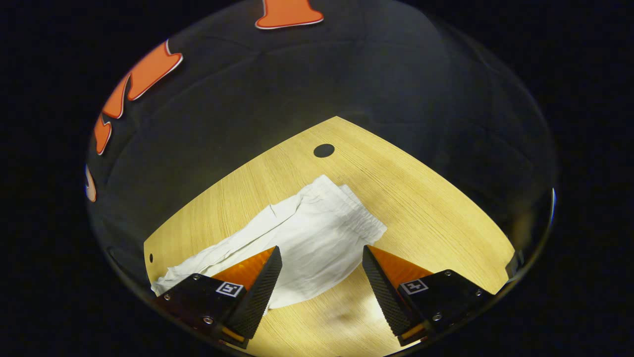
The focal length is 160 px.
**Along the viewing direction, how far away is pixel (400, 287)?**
61 mm.

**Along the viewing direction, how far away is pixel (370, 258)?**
112 mm.

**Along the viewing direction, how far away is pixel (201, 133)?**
287 mm.

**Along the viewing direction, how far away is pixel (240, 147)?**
401 mm.

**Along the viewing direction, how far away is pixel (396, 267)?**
89 mm.

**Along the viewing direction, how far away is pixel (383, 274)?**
84 mm.

